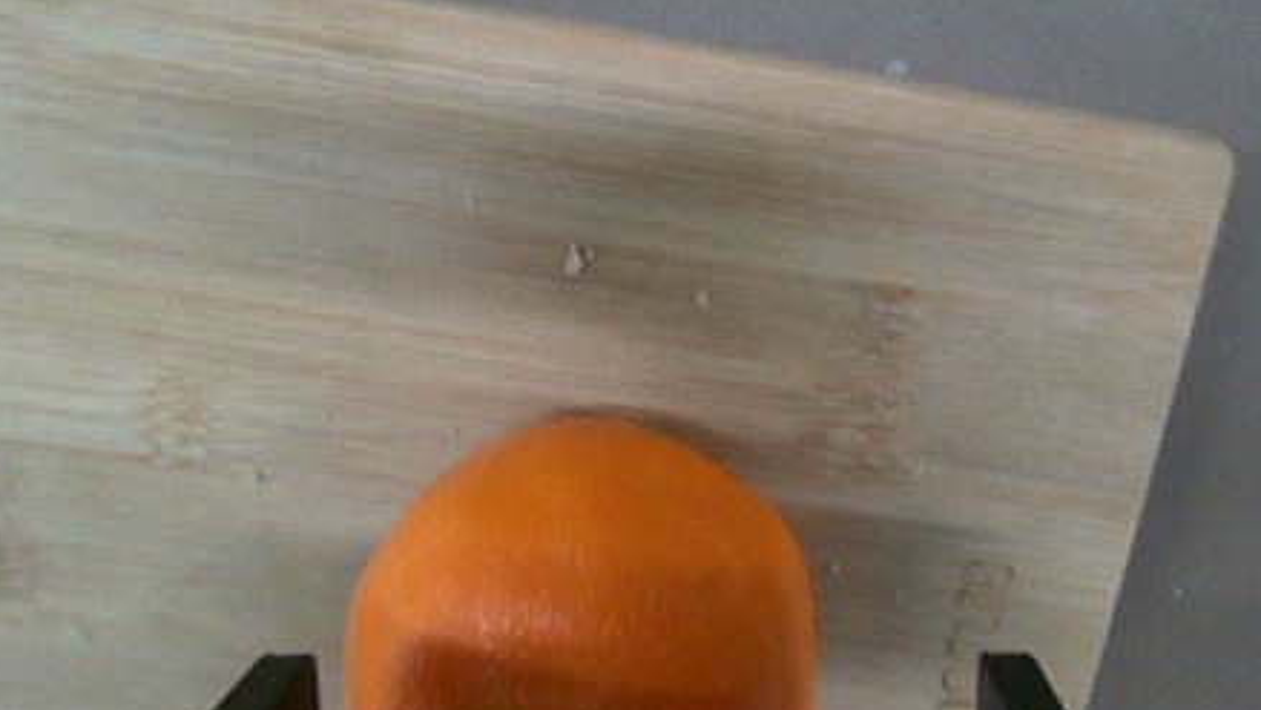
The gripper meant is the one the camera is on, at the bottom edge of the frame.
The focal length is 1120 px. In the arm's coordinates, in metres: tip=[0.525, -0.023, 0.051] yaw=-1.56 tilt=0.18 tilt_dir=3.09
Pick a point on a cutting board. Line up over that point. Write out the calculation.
Cutting board: pixel (236, 242)
Going straight down, the gripper lands at: (652, 678)
Error right in the image ≈ -0.075 m
Error up in the image ≈ 0.056 m
Image right, in the arm's axes = (cos(yaw), sin(yaw)) = (cos(-1.56), sin(-1.56)) = (0.011, -1.000)
Image up, in the arm's axes = (-sin(yaw), cos(yaw)) = (1.000, 0.011)
Move = error right × image right + error up × image up = -0.075 × (0.011, -1.000) + 0.056 × (1.000, 0.011) = (0.055, 0.076) m
Target = tip + move = (0.525, -0.023) + (0.055, 0.076) = (0.580, 0.053) m
Length of the move = √(0.055² + 0.076²) = 0.094 m
Already lined up (within 0.02 m)? 0.094 ≥ 0.02, so no
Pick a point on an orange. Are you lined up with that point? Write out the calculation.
Orange: pixel (581, 639)
Going straight down, the gripper lands at: (652, 678)
Error right in the image ≈ -0.009 m
Error up in the image ≈ 0.013 m
Image right, in the arm's axes = (cos(yaw), sin(yaw)) = (cos(-1.56), sin(-1.56)) = (0.011, -1.000)
Image up, in the arm's axes = (-sin(yaw), cos(yaw)) = (1.000, 0.011)
Move = error right × image right + error up × image up = -0.009 × (0.011, -1.000) + 0.013 × (1.000, 0.011) = (0.013, 0.009) m
Target = tip + move = (0.525, -0.023) + (0.013, 0.009) = (0.538, -0.014) m
Length of the move = √(0.013² + 0.009²) = 0.016 m
Lined up (within 0.02 m)? 0.016 < 0.02, so yes
